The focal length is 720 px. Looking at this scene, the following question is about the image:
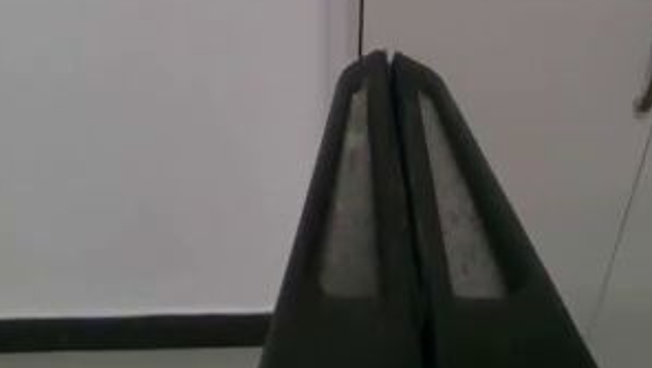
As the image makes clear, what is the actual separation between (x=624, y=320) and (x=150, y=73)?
526 mm

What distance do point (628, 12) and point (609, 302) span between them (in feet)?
0.964

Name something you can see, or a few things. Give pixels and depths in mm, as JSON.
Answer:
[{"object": "white cabinet", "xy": [512, 34], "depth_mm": 472}]

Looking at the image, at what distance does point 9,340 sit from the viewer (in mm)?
981

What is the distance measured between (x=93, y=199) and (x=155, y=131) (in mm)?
125

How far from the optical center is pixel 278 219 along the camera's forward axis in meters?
0.887

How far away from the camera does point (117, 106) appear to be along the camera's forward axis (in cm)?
77.7

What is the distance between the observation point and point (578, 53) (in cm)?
48.7

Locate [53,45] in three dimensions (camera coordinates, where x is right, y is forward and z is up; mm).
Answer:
(-280, 728, 143)

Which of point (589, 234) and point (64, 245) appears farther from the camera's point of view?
point (64, 245)

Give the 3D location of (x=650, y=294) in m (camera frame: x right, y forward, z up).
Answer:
(0.288, 0.648, -0.097)

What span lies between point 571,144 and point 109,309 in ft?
2.181

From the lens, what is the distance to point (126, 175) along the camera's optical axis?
83.4cm

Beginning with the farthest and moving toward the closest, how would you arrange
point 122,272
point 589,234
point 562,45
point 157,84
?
point 122,272
point 157,84
point 589,234
point 562,45

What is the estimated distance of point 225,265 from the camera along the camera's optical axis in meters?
0.934

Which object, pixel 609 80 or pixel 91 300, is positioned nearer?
pixel 609 80

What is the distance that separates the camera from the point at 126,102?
776 mm

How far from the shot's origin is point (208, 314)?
97.7cm
